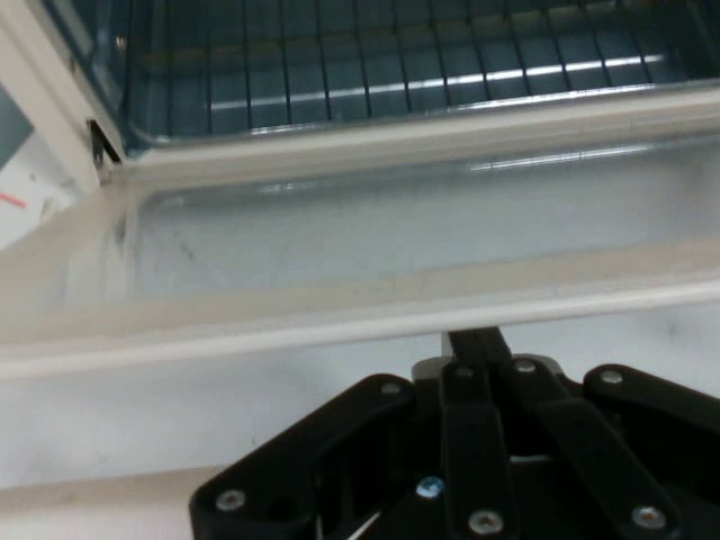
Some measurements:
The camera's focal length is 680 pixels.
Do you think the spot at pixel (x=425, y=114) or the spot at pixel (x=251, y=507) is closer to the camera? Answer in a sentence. Of the spot at pixel (x=425, y=114) and the spot at pixel (x=251, y=507), the lower depth value goes to the spot at pixel (x=251, y=507).
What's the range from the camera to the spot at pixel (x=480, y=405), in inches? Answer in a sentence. The distance from the camera to the spot at pixel (x=480, y=405) is 4.9 inches.
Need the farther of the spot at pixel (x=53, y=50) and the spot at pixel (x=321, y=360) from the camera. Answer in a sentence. Looking at the spot at pixel (x=53, y=50) and the spot at pixel (x=321, y=360), the one further back is the spot at pixel (x=321, y=360).
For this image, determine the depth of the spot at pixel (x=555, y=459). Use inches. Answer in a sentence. The spot at pixel (x=555, y=459) has a depth from the camera of 4.6 inches.
